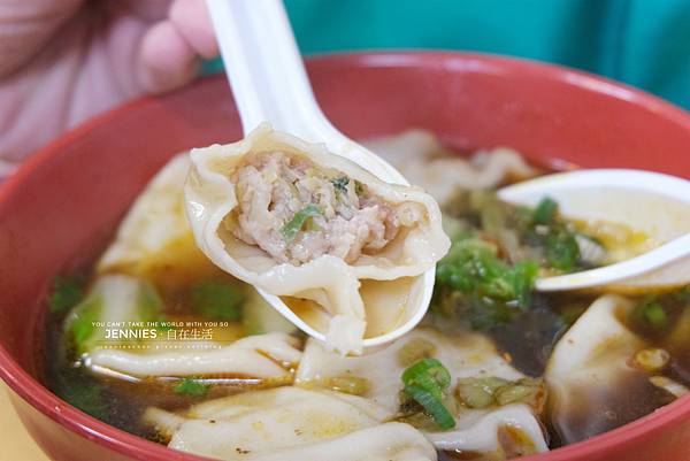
Check whether the distance from the camera to the chopped green onion located at <429, 389> exceeds 40 cm. True or false?
Answer:
False.
Check whether the distance from the camera to the spot at pixel <307, 169> exceeds 49 cm. True or false?
Answer:
False.
Check whether the distance from the camera to the spot at pixel <454, 343> exceeds 44 cm. True or false?
Answer:
False.
Check whether the distance from the camera to the dumpling located at <309, 224> exceeds 12 cm. True or false?
Answer:
True.
Check whether the distance from the camera to the minced meat filling exceeds 10 cm. True or false?
Answer:
True.
Check whether the distance from the camera to the dumpling wrapper located at <326, 267> exceeds 44 cm. True or false?
Answer:
False.
Along the viewing direction, how far away is the spot at pixel <255, 143>? (in cm) Round it.
Answer:
It's roughly 25 cm from the lens.
